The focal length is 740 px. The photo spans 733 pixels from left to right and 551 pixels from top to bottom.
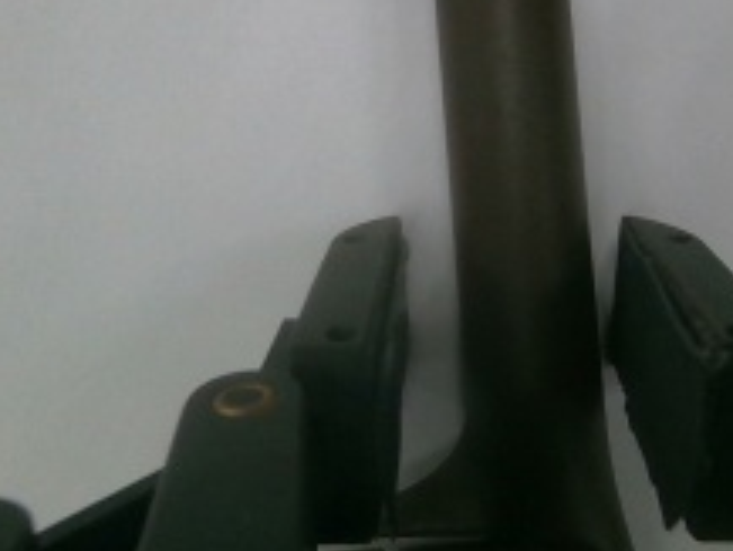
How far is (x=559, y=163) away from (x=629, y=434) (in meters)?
0.036

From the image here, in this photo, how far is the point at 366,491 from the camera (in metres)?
0.072

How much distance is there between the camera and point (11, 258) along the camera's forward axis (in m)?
0.116

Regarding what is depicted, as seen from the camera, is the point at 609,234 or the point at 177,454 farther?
the point at 609,234

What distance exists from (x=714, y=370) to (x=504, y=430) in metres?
0.025

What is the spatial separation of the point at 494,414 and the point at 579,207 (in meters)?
0.026

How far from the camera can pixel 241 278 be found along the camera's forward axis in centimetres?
11.3

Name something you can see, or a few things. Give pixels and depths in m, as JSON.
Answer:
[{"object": "handle", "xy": [501, 32], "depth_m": 0.085}]

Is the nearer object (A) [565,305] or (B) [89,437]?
(A) [565,305]

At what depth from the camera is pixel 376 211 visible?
111 millimetres

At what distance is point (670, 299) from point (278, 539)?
0.154 ft

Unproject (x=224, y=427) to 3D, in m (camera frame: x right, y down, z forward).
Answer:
(-0.012, 0.013, 0.066)

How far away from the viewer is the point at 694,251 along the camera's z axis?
0.082 m

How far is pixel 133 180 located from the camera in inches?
4.51

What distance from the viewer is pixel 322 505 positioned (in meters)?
0.074

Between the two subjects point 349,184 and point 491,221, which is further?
point 349,184

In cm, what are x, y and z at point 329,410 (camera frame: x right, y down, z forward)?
(-0.3, 1.3, 7.1)

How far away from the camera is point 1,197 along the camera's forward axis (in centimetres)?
11.6
